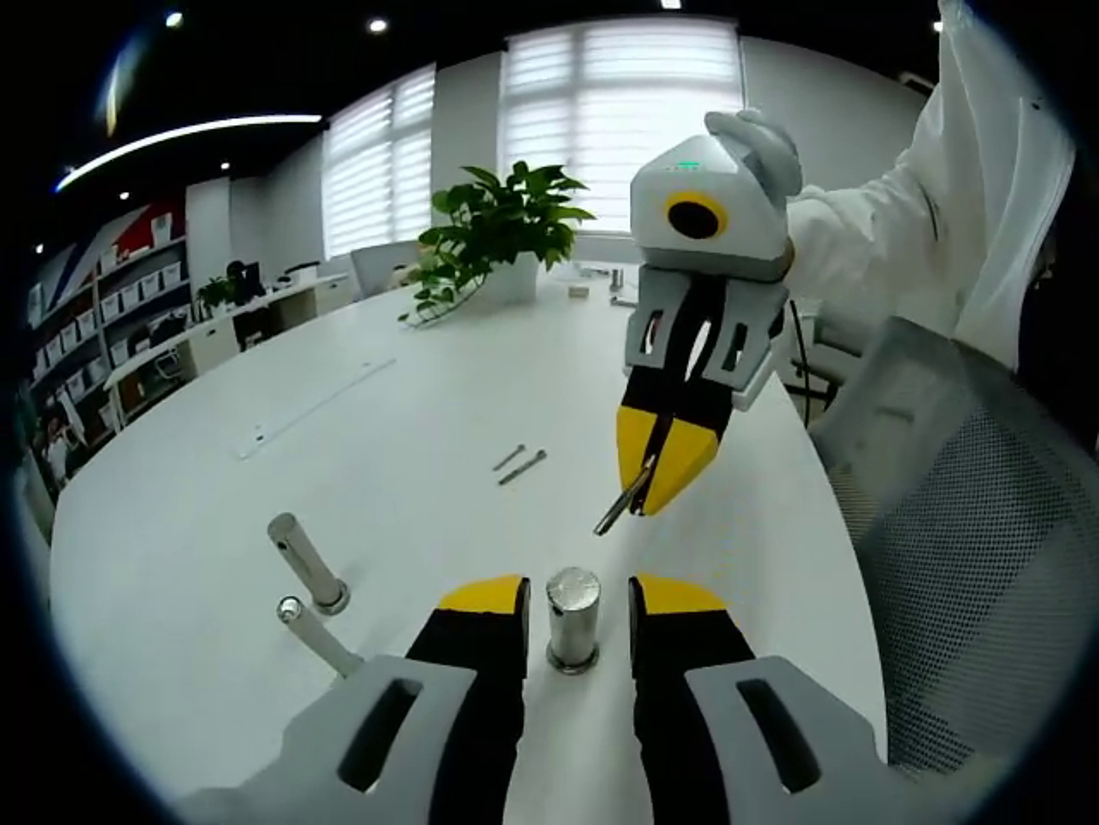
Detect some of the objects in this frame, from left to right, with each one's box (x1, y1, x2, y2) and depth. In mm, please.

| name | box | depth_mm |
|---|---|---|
| silver metal cylinder | [268, 512, 350, 615] | 158 |
| silver metal cylinder | [276, 596, 362, 677] | 98 |
| white window blind | [323, 65, 434, 258] | 2497 |
| green potted plant | [398, 162, 594, 325] | 723 |
| silver metal cylinder | [546, 567, 601, 674] | 122 |

